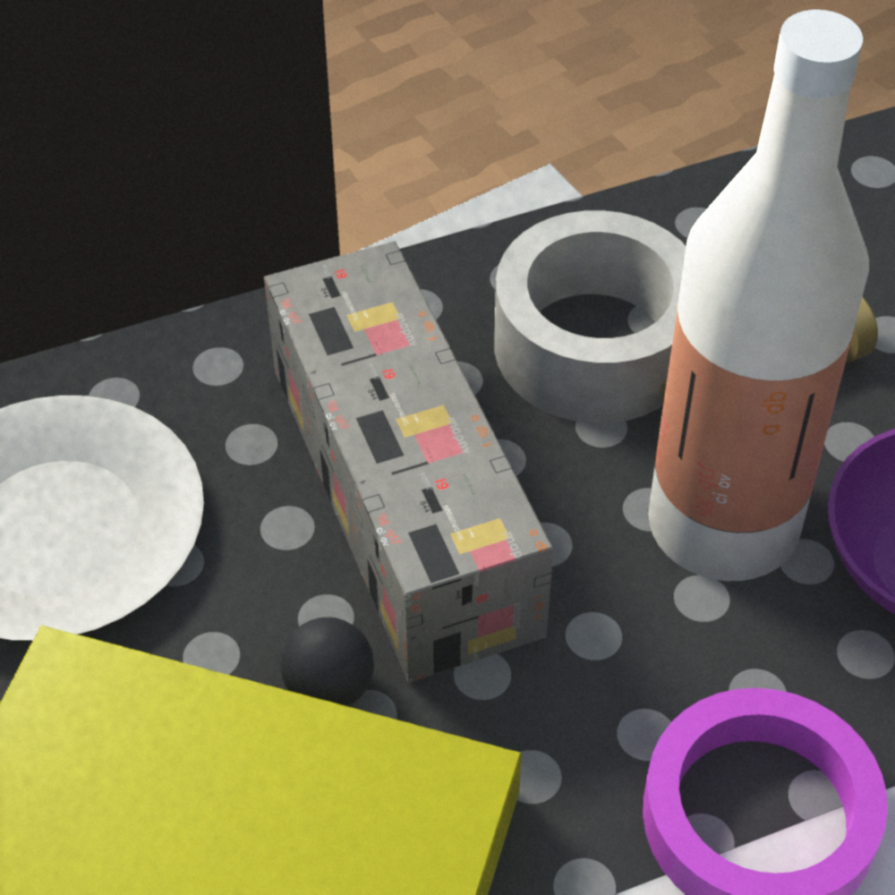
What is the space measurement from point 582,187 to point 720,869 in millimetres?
1619

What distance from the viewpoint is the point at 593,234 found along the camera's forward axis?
3.155ft

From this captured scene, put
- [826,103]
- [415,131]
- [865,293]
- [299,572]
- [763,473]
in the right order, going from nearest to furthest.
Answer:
[826,103]
[763,473]
[299,572]
[865,293]
[415,131]

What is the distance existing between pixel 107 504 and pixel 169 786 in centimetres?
18.5

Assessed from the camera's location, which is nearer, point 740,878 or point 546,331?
point 740,878

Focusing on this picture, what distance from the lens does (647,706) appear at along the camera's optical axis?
836 mm

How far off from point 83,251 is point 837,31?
768 mm

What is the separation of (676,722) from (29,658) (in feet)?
0.951

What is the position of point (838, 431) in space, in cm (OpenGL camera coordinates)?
(20.2, 0.8, -93.7)

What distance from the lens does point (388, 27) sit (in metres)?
2.494

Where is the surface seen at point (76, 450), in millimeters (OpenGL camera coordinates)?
(-189, -2, -921)

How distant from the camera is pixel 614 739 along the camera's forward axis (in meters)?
0.825

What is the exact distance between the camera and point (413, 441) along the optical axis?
838 millimetres

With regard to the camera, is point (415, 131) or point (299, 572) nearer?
point (299, 572)

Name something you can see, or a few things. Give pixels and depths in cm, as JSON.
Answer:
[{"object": "box", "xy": [408, 462], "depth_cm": 83.0}]

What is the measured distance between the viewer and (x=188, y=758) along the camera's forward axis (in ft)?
2.549

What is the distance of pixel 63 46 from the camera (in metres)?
1.182

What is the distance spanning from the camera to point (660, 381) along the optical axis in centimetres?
92.8
